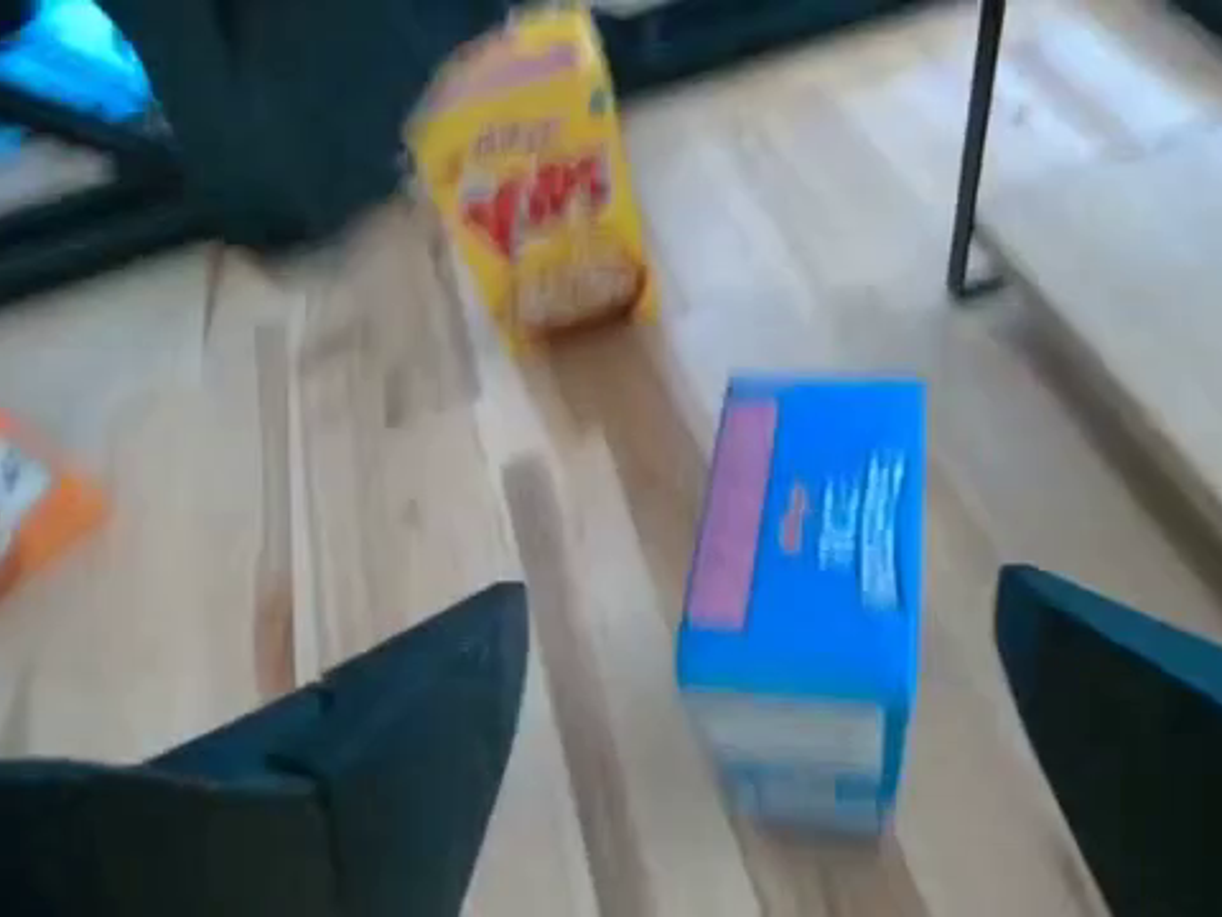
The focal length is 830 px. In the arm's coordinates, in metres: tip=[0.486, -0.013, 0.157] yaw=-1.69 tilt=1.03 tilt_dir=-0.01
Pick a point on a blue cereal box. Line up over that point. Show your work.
Blue cereal box: pixel (813, 599)
Going straight down, the gripper lands at: (820, 870)
Gap right in the picture ≈ 0.006 m
Gap up in the picture ≈ 0.021 m
Picture right, in the arm's axes = (cos(yaw), sin(yaw)) = (cos(-1.69), sin(-1.69)) = (-0.119, -0.993)
Picture up, in the arm's axes = (-sin(yaw), cos(yaw)) = (0.993, -0.119)
Move = gap right · picture right + gap up · picture up = 0.006 · (-0.119, -0.993) + 0.021 · (0.993, -0.119) = (0.020, -0.008) m
Goal = tip + move = (0.486, -0.013) + (0.020, -0.008) = (0.506, -0.021) m
Distance to move = √(0.020² + (-0.008)²) = 0.022 m
Lined up already (within 0.02 m)? 0.022 ≥ 0.02, so no
